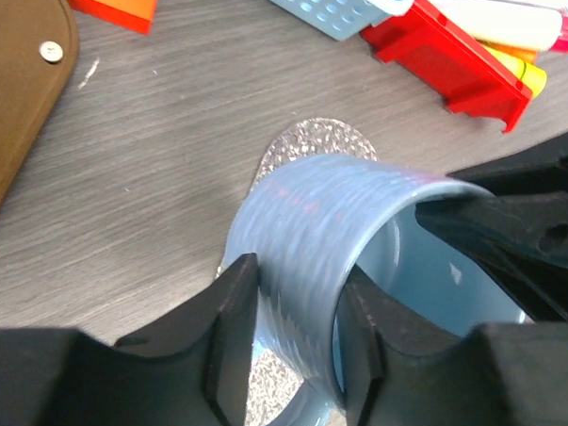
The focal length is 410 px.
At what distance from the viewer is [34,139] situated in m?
0.243

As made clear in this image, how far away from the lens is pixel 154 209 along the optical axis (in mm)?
291

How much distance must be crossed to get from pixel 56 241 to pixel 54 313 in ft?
0.152

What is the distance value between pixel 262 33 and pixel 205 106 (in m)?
0.076

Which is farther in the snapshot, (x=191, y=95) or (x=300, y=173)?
(x=191, y=95)

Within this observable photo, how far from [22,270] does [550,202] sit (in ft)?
0.939

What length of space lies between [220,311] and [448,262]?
4.80 inches

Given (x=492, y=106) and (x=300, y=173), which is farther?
(x=492, y=106)

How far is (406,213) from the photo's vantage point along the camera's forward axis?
0.189 meters

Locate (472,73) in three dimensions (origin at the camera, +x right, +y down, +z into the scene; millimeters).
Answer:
(155, -114, 326)

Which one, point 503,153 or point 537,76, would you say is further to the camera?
point 503,153

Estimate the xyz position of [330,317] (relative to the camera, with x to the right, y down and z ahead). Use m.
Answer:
(0.013, 0.029, 0.115)

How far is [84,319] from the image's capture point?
275 millimetres

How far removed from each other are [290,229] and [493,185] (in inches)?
2.82

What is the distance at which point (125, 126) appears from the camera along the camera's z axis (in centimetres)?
28.4

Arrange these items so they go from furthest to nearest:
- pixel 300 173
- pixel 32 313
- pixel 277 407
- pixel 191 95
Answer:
pixel 277 407 → pixel 191 95 → pixel 32 313 → pixel 300 173

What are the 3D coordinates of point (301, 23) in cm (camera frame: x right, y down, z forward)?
(1.5, -15.5, 33.3)

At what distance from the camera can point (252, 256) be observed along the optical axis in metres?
0.142

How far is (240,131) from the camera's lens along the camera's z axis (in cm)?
31.4

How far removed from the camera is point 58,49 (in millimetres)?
246

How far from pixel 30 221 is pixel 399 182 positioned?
0.785 feet

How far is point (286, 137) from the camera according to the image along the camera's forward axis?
328 mm

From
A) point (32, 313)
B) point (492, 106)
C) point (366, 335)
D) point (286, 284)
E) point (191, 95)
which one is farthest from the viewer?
point (492, 106)
